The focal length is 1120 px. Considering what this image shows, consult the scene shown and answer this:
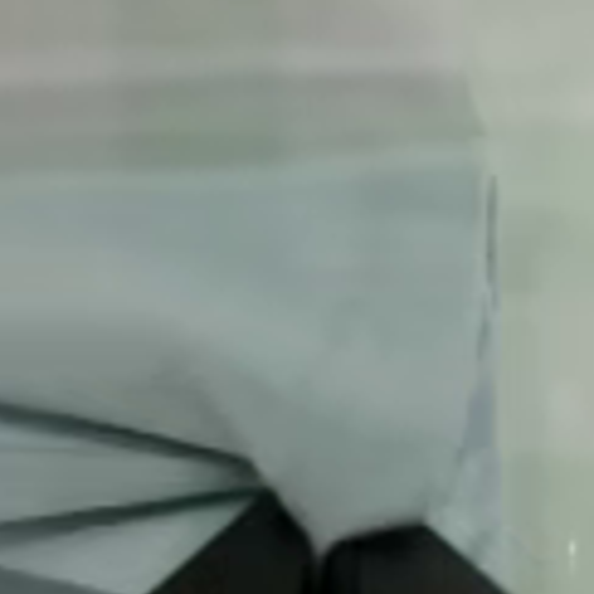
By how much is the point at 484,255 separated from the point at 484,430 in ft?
0.133

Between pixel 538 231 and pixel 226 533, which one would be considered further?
pixel 538 231

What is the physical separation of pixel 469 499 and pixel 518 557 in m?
0.018

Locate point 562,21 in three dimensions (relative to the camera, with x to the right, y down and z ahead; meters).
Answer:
(0.058, -0.060, 0.240)

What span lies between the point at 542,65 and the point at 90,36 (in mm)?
104

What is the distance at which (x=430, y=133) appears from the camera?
249 millimetres

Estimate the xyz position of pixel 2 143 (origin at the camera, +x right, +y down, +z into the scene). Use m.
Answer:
(-0.070, -0.036, 0.265)

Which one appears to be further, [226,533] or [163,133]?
[163,133]

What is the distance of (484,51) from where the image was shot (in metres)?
0.244

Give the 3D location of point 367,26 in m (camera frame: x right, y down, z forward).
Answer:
(0.016, -0.060, 0.248)

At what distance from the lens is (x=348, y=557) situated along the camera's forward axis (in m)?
0.167

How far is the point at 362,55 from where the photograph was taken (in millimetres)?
249

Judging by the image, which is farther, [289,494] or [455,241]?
[455,241]

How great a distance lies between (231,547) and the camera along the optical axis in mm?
156

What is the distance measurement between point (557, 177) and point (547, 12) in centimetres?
3.6

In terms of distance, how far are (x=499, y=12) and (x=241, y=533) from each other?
0.137 m

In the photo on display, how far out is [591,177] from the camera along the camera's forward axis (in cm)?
24.4

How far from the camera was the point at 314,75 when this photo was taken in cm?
25.2

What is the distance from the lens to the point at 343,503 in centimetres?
17.8

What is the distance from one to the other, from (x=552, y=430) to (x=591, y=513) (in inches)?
0.84

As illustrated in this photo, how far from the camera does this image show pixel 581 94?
24.2 centimetres
